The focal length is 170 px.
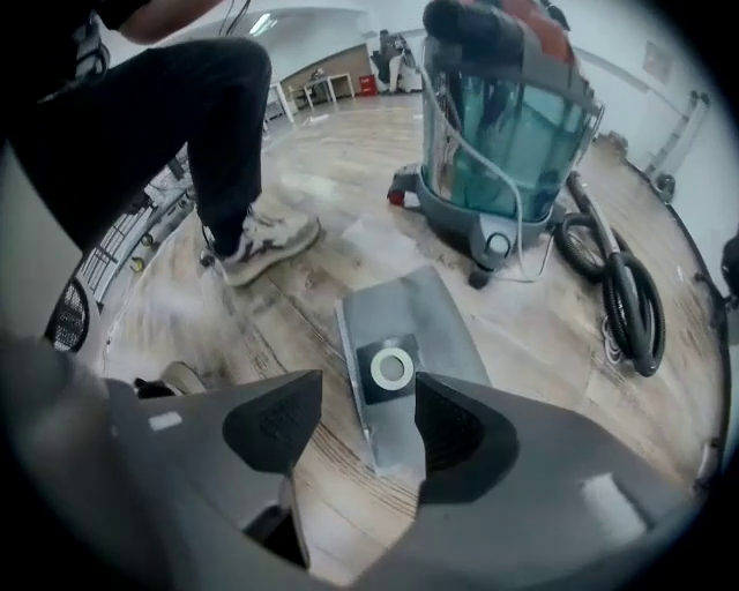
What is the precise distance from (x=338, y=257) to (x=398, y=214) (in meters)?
0.199

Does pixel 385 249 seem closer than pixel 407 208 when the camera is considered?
Yes

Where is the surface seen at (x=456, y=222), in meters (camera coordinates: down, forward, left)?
(-0.129, 0.301, -0.164)

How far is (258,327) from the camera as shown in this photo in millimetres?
336

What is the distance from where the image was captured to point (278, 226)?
0.364 metres

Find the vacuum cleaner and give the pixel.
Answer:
(508, 128)

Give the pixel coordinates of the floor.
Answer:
(543, 346)

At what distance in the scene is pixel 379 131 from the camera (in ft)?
2.903

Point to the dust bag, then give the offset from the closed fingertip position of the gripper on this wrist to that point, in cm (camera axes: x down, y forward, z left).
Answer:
[411,323], offset (0.3, 17.6, -7.6)

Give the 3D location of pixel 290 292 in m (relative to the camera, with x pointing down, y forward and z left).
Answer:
(0.006, 0.366, 0.175)

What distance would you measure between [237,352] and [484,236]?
1.721 ft

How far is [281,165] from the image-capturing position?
829mm

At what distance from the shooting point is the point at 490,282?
30.3 cm

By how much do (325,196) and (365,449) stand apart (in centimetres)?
65.7

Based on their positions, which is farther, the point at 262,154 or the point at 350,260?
the point at 262,154

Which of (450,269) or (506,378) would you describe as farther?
(450,269)

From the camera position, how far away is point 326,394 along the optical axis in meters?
0.256

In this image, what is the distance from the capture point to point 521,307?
26.8 centimetres

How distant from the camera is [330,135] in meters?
0.992

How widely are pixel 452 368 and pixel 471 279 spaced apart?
169mm
